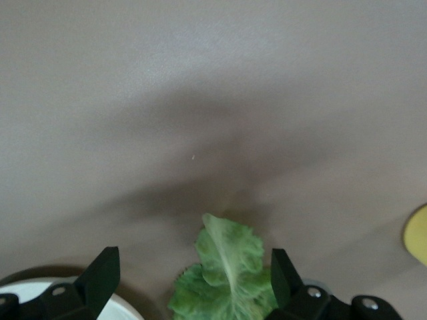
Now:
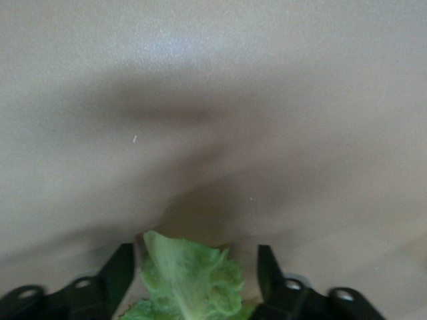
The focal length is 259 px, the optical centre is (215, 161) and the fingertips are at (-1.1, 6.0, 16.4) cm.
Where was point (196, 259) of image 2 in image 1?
[233, 232]
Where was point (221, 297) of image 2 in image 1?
[248, 259]
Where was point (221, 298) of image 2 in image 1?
[248, 260]
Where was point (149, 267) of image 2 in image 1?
[201, 239]
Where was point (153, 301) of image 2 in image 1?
[202, 264]
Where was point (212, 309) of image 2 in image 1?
[243, 267]
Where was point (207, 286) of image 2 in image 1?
[240, 251]
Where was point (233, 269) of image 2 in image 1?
[256, 240]
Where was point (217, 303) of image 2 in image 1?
[246, 263]
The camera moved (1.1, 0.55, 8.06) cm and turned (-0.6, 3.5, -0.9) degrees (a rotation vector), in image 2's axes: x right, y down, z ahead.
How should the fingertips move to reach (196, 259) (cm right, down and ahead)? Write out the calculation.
In image 1: (233, 232)
Lens distortion: small
With the camera's turn undone = (233, 232) rotated by (0.6, -3.5, 0.9) degrees = (216, 229)
Parallax in y = 229 − 259 = -30 px
Pixels from centre = 229 − 161 = 68 px
Depth = (focal length × move down − pixels from centre × move ahead) / parallax = (259 × 0.55 − 68 × 8.06) / (-30) = (142.45 − 548.08) / (-30) = -405.63 / (-30) = 13.5 cm
Right of the camera = (x − centre x) × depth / focal length = (196 − 215) × 13.5 / 259 = -1.0 cm
Down from the camera = (y − centre y) × depth / focal length = (259 − 161) × 13.5 / 259 = 5.1 cm
From the fingertips = (right, down, depth) − fingertips = (-1.0, 5.1, 13.5) − (-1.1, 6.0, 16.4) = (0.1, -0.9, -2.9) cm
Between the fingers? maybe
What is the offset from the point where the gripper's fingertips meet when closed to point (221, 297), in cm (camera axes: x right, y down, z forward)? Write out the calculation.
In image 1: (248, 259)
Lens distortion: small
With the camera's turn undone = (248, 259) rotated by (0.6, -3.5, 0.9) degrees = (230, 256)
Parallax in y = 256 − 297 = -41 px
Pixels from centre = 256 − 161 = 95 px
Depth = (focal length × move down − pixels from centre × move ahead) / parallax = (259 × 0.55 − 95 × 8.06) / (-41) = (142.45 − 765.7) / (-41) = -623.25 / (-41) = 15.2 cm
Right of the camera = (x − centre x) × depth / focal length = (221 − 215) × 15.2 / 259 = 0.4 cm
Down from the camera = (y − centre y) × depth / focal length = (297 − 161) × 15.2 / 259 = 8.0 cm
From the fingertips = (right, down, depth) − fingertips = (0.4, 8.0, 15.2) − (-1.1, 6.0, 16.4) = (1.5, 2.0, -1.2) cm
Between the fingers? no
